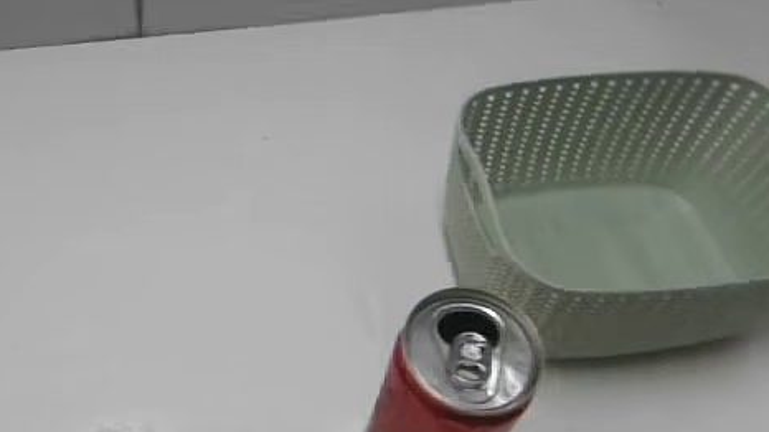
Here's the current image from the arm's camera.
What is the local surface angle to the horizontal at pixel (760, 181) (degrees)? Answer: around 81°
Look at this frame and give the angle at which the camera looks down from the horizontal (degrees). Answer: around 48°
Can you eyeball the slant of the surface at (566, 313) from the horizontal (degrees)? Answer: around 84°
